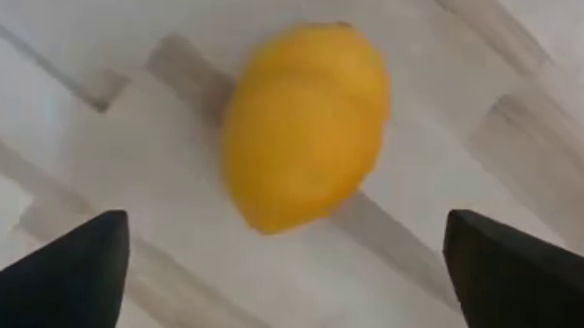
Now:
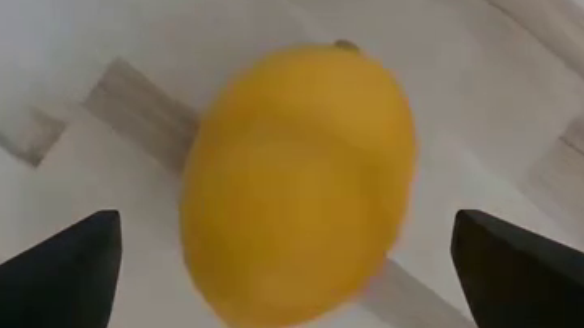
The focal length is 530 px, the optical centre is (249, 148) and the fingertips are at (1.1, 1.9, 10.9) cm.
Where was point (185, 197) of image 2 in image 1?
[227, 130]
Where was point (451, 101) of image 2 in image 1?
[415, 75]
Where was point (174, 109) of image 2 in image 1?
[212, 72]
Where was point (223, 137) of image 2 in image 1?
[258, 85]
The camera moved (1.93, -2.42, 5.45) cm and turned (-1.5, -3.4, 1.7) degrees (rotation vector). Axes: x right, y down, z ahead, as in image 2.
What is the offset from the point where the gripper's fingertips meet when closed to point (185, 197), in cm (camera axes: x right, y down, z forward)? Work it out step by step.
Match in image 1: (227, 130)
Lens distortion: small
Corrected for the turn = (227, 130) rotated by (1.5, 3.4, -1.7) degrees = (258, 116)
Shift in y = 116 - 197 = -81 px
Pixels from centre = 116 - 148 = -32 px
Depth = (focal length * move down - pixels from centre * move ahead) / shift = (530 * (-2.42) - (-32) * 5.45) / (-81) = (-1282.6 - (-174.4)) / (-81) = -1108.2 / (-81) = 13.7 cm
Right of the camera = (x - centre x) * depth / focal length = (185 - 249) * 13.7 / 530 = -1.7 cm
Down from the camera = (y - centre y) * depth / focal length = (197 - 148) * 13.7 / 530 = 1.3 cm
Offset = (right, down, depth) - fingertips = (-1.7, 1.3, 13.7) - (1.1, 1.9, 10.9) = (-2.8, -0.6, 2.8) cm
Is that point where the fingertips would close? no
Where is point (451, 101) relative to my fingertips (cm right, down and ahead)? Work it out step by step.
Match in image 1: (415, 75)
Lens distortion: small
Corrected for the turn = (415, 75) rotated by (1.5, 3.4, -1.7) degrees = (448, 54)
Shift in y = 54 - 101 = -47 px
Pixels from centre = 54 - 148 = -94 px
Depth = (focal length * move down - pixels from centre * move ahead) / shift = (530 * (-2.42) - (-94) * 5.45) / (-47) = (-1282.6 - (-512.3)) / (-47) = -770.3 / (-47) = 16.4 cm
Right of the camera = (x - centre x) * depth / focal length = (451 - 249) * 16.4 / 530 = 6.3 cm
Down from the camera = (y - centre y) * depth / focal length = (101 - 148) * 16.4 / 530 = -1.5 cm
Offset = (right, down, depth) - fingertips = (6.3, -1.5, 16.4) - (1.1, 1.9, 10.9) = (5.2, -3.4, 5.5) cm
Is that point where the fingertips would close? no
